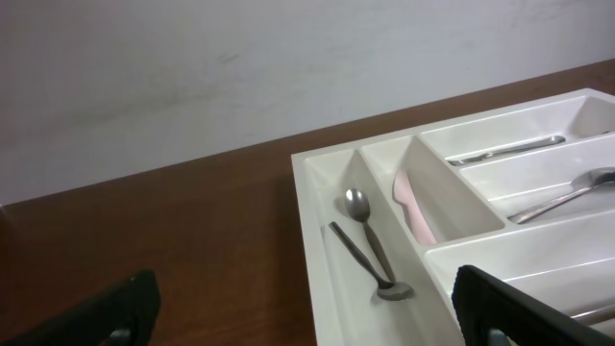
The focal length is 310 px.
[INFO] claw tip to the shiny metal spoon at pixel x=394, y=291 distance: 20.1 centimetres.
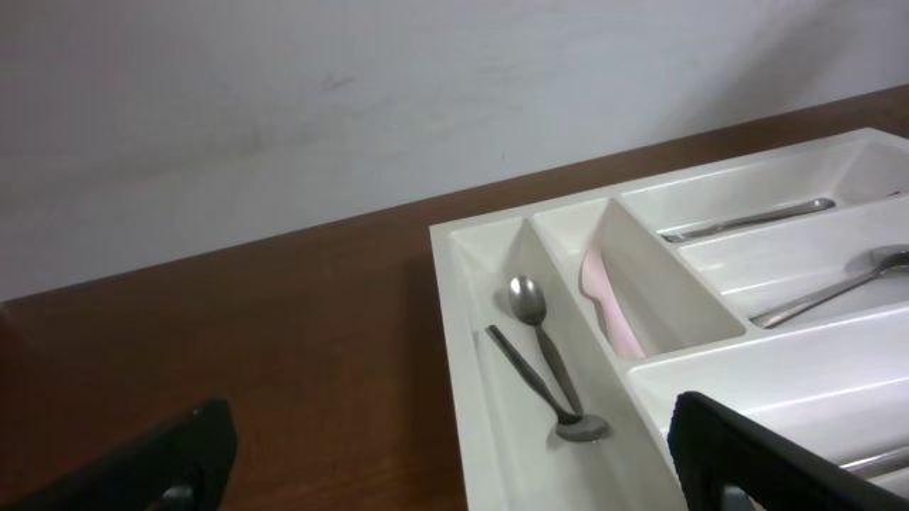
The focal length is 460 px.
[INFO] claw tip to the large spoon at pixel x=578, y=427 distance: 20.2 centimetres.
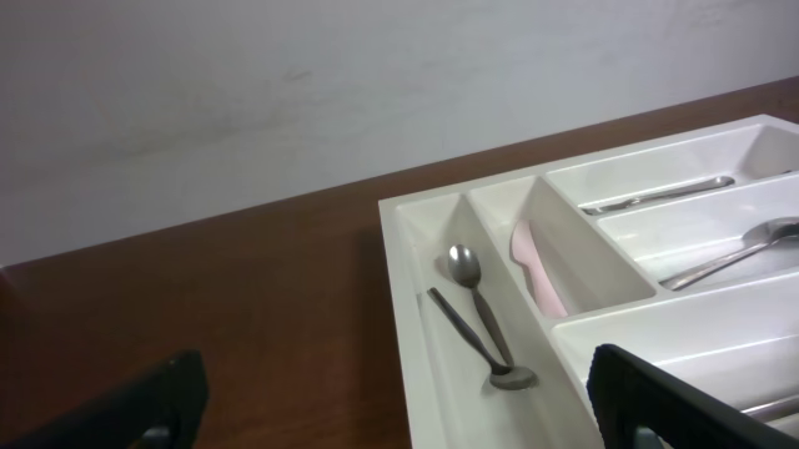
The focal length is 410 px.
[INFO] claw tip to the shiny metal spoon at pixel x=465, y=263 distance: 28.5 centimetres.
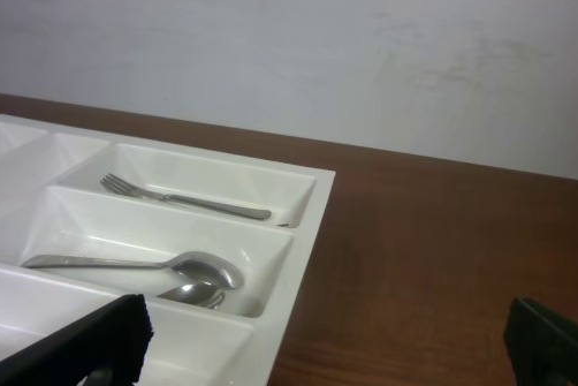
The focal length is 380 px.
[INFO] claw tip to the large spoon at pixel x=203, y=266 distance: 26.4 centimetres.
